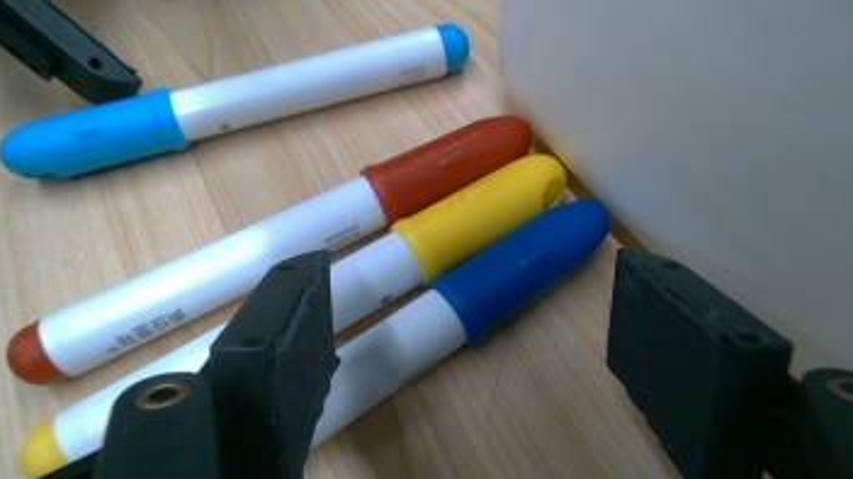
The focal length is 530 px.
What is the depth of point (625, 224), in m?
0.130
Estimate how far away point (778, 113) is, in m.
0.078
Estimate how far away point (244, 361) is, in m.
0.064
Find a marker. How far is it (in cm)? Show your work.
Location: (95, 137)
Endpoints: (4, 160), (466, 47)
Size in pixels = sqrt((466 - 4)^2 + (160 - 47)^2) = 476 px
True size ≈ 13.3 cm
Depth = focal length * true size / size in pixels = 530 * 13.3 / 476 = 14.8 cm
